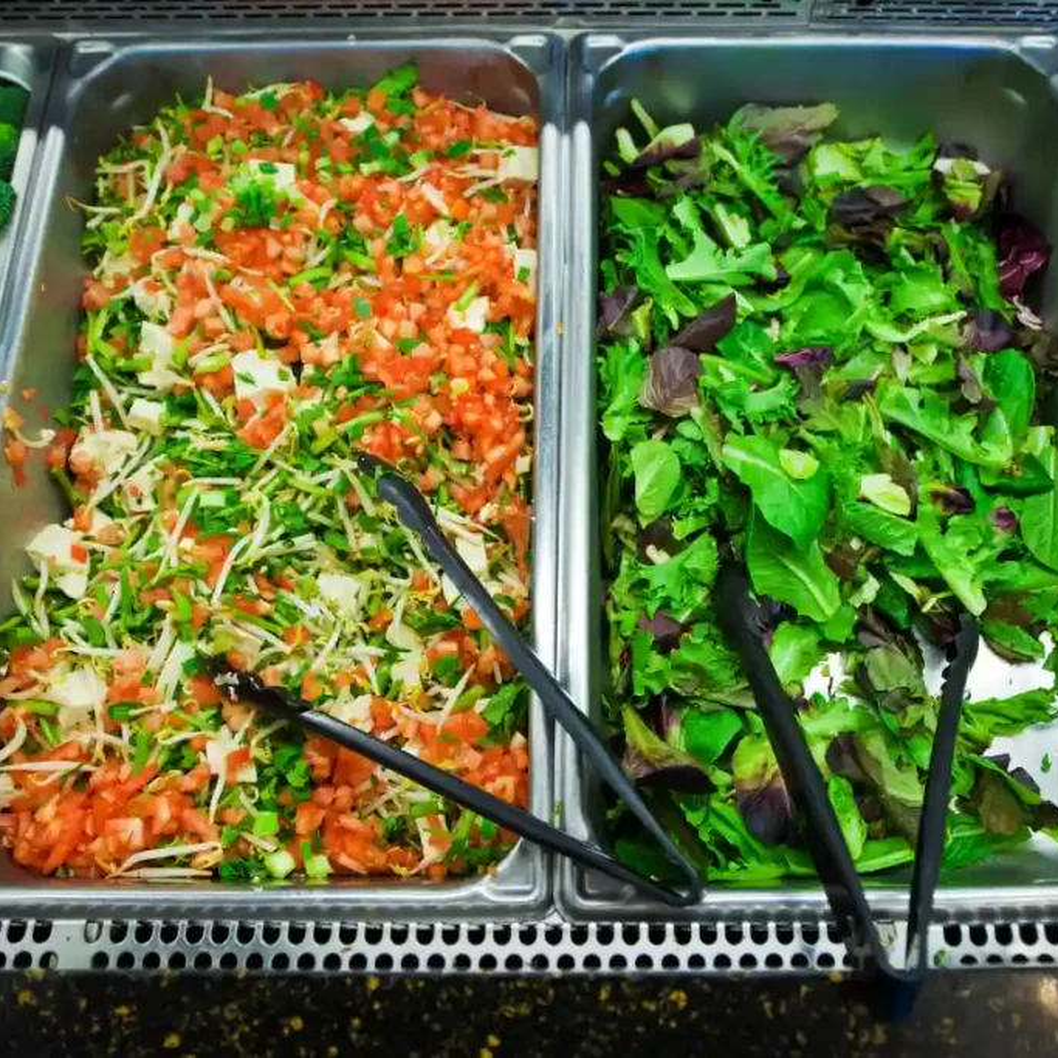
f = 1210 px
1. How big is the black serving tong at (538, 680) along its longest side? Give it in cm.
Around 24 cm long.
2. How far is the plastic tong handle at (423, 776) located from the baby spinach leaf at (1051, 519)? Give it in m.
Somewhere around 0.39 m.
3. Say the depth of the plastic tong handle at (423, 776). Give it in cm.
Looks like 51 cm.
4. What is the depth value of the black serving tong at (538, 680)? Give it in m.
That's 0.54 m.
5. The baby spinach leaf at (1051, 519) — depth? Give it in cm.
It's 69 cm away.
